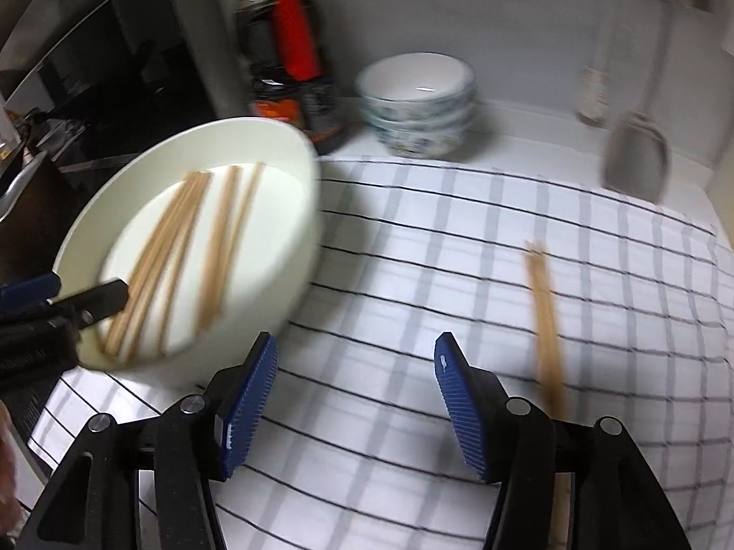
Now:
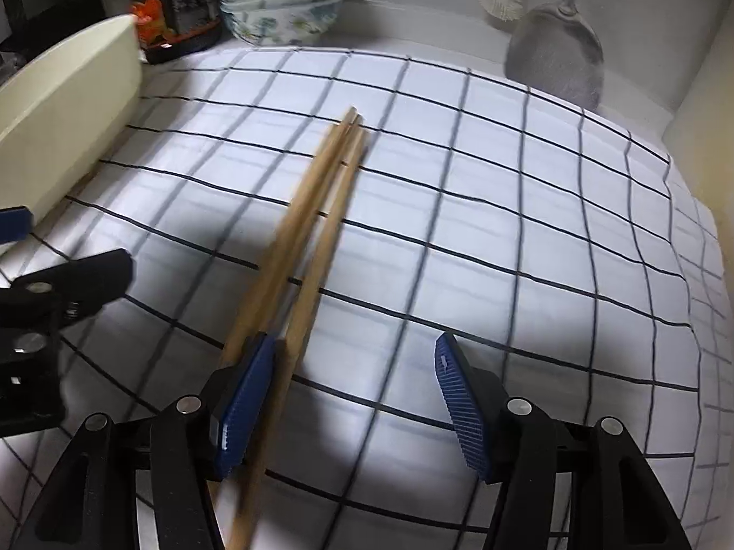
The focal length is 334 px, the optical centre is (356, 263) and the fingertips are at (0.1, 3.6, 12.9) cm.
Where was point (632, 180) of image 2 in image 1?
[689, 256]
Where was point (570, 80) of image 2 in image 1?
[649, 178]
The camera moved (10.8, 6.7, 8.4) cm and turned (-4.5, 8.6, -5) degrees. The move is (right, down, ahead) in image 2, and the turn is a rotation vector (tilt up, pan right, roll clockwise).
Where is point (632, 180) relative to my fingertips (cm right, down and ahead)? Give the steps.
In image 1: (689, 256)
Lens distortion: too large to triangulate
Depth ≈ 18.1 cm
Right of the camera ≈ 21.0 cm
Down from the camera ≈ -6.3 cm
Offset = (right, down, depth) - fingertips = (21.0, -6.3, 18.1) - (0.1, 3.6, 12.9) = (20.9, -9.9, 5.2) cm
Between the fingers? no
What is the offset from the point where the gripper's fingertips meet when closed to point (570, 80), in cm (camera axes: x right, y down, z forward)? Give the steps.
In image 1: (649, 178)
Lens distortion: too large to triangulate
Depth ≈ 20.1 cm
Right of the camera ≈ 17.7 cm
Down from the camera ≈ -15.2 cm
Offset = (right, down, depth) - fingertips = (17.7, -15.2, 20.1) - (0.1, 3.6, 12.9) = (17.6, -18.8, 7.2) cm
Between the fingers? no
